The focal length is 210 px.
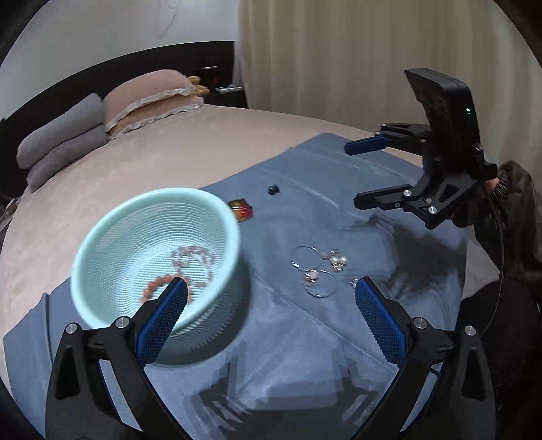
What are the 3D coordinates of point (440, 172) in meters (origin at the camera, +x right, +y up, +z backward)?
(0.149, 0.042, -0.135)

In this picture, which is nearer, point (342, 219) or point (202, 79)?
point (342, 219)

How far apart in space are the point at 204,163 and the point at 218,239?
30.3 cm

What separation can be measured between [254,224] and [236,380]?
22.5cm

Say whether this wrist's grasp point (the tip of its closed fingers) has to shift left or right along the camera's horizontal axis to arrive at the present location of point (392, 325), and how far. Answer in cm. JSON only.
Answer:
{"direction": "right", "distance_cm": 4.9}

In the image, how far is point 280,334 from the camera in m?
0.19

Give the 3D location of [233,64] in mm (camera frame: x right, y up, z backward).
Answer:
(-354, 1517, -1595)

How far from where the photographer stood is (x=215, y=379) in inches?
6.04

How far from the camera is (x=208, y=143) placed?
60.2cm

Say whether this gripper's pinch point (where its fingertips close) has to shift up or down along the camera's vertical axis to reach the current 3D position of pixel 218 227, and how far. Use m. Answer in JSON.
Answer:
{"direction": "up", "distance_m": 0.026}

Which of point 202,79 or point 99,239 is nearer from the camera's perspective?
point 99,239

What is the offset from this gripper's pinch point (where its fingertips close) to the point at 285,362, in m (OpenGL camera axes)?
(0.015, -0.104, -0.039)

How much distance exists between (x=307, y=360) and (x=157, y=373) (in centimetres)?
15.6

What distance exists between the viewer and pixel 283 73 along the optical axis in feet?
4.16

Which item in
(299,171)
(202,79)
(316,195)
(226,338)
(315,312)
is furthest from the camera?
(202,79)

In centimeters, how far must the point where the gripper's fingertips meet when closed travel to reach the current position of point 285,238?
17.4

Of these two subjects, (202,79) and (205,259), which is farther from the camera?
(202,79)

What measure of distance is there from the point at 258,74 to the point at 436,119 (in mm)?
1652

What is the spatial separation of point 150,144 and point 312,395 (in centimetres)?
86.2

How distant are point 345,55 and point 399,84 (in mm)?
367

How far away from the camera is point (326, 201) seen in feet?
1.20

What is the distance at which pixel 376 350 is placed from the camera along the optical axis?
170 mm

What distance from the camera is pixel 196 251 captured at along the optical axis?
26.9 cm

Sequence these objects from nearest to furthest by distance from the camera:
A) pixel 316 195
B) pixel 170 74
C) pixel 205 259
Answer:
1. pixel 205 259
2. pixel 316 195
3. pixel 170 74

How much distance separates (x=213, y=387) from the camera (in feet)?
0.48

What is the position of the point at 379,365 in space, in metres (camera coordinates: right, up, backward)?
(0.114, -0.152, -0.157)

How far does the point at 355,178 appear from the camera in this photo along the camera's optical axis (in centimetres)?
42.2
